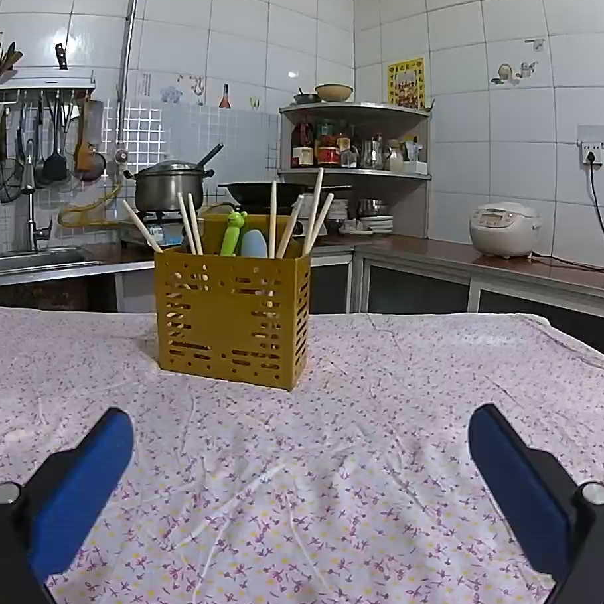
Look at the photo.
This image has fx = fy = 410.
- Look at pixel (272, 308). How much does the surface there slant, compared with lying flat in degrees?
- 88 deg
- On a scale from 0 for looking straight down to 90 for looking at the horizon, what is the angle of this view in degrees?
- 75 deg
